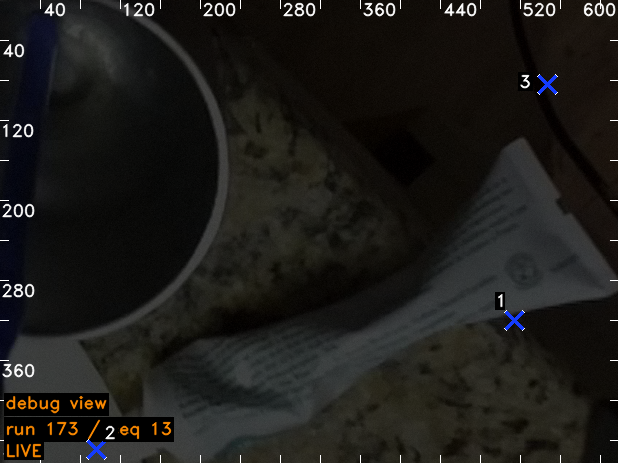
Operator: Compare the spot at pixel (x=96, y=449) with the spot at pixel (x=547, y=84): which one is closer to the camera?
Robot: Looks like the spot at pixel (x=96, y=449).
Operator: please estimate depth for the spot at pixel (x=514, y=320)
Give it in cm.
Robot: The spot at pixel (x=514, y=320) sits about 38.7 cm away.
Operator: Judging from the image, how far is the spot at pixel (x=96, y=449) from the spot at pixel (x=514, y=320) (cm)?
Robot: About 15.6 cm apart.
